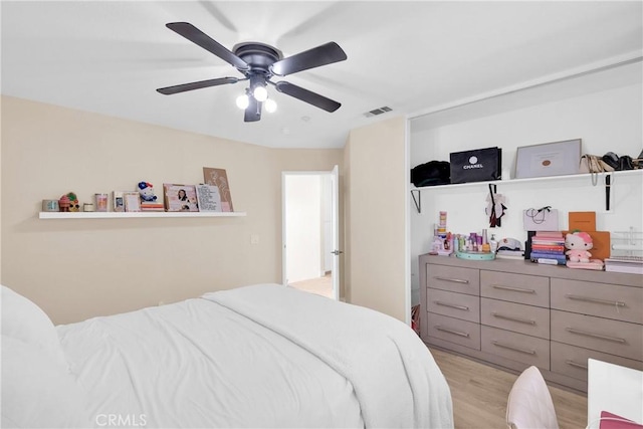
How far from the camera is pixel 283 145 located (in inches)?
159

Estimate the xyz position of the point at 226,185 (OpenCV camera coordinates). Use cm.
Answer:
(-120, -37, 371)

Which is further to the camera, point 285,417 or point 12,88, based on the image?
point 12,88

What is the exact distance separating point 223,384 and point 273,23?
1716 millimetres

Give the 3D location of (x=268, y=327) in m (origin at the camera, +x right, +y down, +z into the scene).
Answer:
(-0.29, 0.62, 1.63)

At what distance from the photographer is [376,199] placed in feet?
10.6

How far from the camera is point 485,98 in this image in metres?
2.50

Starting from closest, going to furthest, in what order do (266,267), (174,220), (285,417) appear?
1. (285,417)
2. (174,220)
3. (266,267)

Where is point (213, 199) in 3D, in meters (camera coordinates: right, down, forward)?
(-1.30, -0.18, 3.55)

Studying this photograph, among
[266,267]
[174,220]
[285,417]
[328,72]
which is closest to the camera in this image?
[285,417]

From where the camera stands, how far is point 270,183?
4.11m

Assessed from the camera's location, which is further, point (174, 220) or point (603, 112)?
point (174, 220)

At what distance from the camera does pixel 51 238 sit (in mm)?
2580

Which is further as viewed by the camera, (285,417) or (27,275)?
(27,275)

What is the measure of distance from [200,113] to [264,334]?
2.24m

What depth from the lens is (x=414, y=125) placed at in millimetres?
3303

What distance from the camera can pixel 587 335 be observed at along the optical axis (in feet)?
7.12

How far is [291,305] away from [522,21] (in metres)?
2.10

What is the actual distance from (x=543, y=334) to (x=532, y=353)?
7.2 inches

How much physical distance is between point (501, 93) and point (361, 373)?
2397 mm

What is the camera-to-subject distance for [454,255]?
301 cm

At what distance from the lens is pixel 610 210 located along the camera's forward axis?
2.41m

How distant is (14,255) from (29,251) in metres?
0.09
